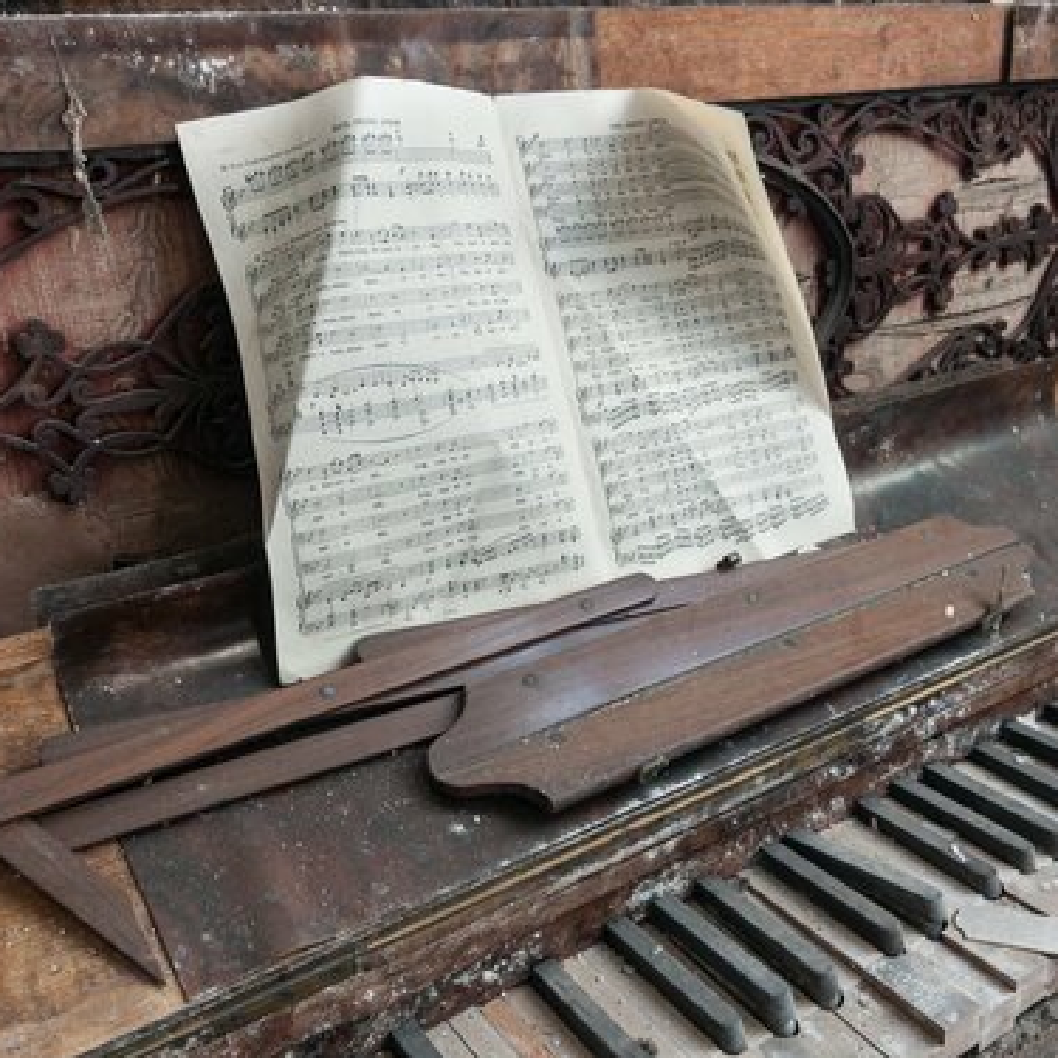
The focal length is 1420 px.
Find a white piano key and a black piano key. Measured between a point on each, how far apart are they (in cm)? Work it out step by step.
White piano key: pixel (892, 971), depth ≈ 65.2 cm
Black piano key: pixel (878, 881), depth ≈ 69.4 cm
Gap in the image plane ≈ 3.2 cm
Depth gap = 69.4 - 65.2 = 4.2 cm
Straight-line distance = √(gap in the image plane² + depth gap²) = √(3.2² + 4.2²) = 5.3 cm
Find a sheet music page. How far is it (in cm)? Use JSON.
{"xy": [393, 362], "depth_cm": 72.0}
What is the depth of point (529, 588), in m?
0.75
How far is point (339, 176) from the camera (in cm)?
70.7
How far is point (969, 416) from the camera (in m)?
0.98
